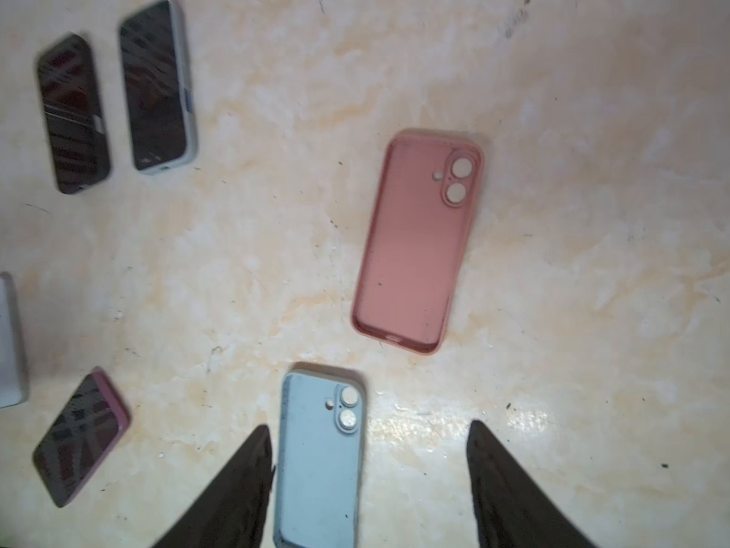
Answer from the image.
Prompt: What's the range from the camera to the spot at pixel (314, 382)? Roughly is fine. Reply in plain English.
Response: Maybe 263 millimetres.

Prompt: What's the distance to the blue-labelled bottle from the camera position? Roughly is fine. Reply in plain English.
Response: I can't tell, because I don't see any blue-labelled bottle.

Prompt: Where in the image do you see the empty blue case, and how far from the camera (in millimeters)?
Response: (320, 458), 264 millimetres

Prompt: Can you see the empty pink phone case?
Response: yes

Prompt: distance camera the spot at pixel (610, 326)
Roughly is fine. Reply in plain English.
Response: Roughly 206 millimetres.

